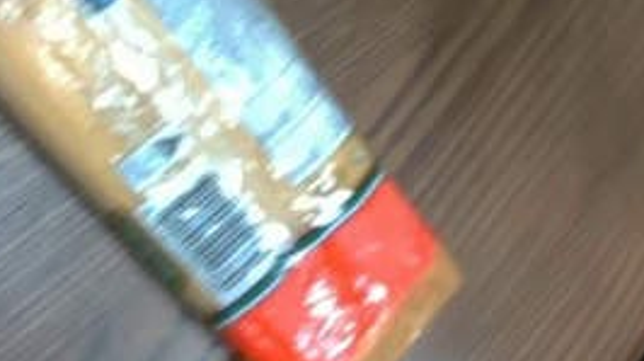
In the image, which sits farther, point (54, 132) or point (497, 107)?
point (497, 107)

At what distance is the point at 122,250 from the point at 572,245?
21.1 centimetres

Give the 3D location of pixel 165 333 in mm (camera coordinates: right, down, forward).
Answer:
(-52, 52, 282)

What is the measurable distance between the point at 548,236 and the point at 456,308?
6.2 centimetres

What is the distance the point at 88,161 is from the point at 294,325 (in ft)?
0.281

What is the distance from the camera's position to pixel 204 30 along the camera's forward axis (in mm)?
253

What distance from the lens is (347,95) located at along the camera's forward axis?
31.5 cm

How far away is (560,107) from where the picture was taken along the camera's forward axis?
369 mm

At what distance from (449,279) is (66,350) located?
141 mm

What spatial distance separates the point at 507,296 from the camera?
353 millimetres

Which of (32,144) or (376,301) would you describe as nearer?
(32,144)

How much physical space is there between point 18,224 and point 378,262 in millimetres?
118

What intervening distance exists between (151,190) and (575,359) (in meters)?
0.227

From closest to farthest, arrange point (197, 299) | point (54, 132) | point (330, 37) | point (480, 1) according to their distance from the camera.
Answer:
point (54, 132)
point (197, 299)
point (330, 37)
point (480, 1)

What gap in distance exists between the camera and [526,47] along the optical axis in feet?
1.179

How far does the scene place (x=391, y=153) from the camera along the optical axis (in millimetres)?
325

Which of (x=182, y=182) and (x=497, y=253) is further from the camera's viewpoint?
(x=497, y=253)

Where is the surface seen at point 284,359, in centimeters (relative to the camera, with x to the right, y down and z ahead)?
(-1.2, 6.1, 27.8)

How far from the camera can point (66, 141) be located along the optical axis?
9.78 inches

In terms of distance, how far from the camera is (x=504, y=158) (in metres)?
0.353

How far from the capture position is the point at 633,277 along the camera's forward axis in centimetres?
39.3

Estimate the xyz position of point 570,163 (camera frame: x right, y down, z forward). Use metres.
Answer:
(0.121, -0.008, 0.371)

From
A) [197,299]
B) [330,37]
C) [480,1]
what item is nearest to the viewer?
[197,299]
